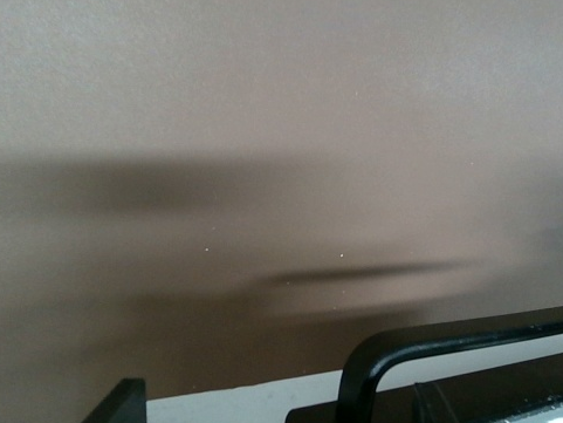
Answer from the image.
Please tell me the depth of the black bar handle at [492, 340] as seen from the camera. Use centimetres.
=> about 16.9 cm
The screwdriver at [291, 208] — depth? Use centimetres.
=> I can't see the screwdriver here.
